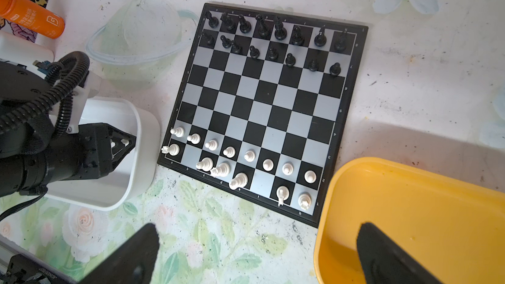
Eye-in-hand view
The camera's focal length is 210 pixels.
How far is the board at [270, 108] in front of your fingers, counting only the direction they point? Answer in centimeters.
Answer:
That'd be 23.3 centimeters.
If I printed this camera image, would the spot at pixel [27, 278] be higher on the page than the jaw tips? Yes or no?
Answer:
No.
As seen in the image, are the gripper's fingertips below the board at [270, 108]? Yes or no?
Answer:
Yes.
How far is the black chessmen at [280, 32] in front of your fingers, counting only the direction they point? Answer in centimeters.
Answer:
That'd be 28.4 centimeters.
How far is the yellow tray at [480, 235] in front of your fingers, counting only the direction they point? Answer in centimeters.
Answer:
That'd be 10.1 centimeters.
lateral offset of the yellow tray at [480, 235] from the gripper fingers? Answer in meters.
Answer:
0.279 meters right to line up with the yellow tray at [480, 235].
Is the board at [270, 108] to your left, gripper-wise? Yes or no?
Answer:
no
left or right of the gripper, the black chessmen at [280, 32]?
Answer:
For the black chessmen at [280, 32], it's right.
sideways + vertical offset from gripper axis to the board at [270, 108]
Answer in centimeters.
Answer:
To line the gripper up with the board at [270, 108] in its own frame, it should move 2.3 centimeters right and 4.8 centimeters down.
